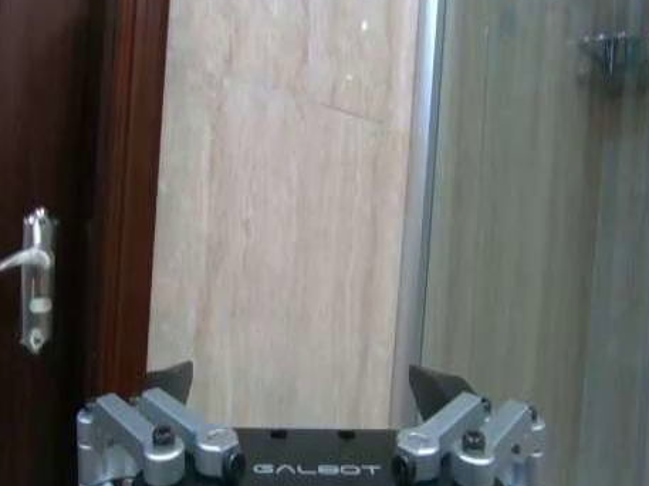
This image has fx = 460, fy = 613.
What's the camera depth reading for the spot at pixel (80, 157) in millimeters?
=> About 621mm
From the camera's point of view, which is nearer: the spot at pixel (328, 252) or the spot at pixel (618, 213)?
=> The spot at pixel (618, 213)
Please give distance of the spot at pixel (328, 252) from the spot at pixel (499, 283). Measure in millimeters.
=> About 279mm
What's the range from the camera to the spot at pixel (628, 373) in millimeters?
=> About 648mm
From the camera, how far is the spot at pixel (509, 191) in millimeters?
=> About 786mm
Depth estimate for the spot at pixel (499, 283), please. Measure in millimeters.
=> About 789mm
Is distance camera to the spot at pixel (517, 68) smaller than 1000mm?
=> Yes
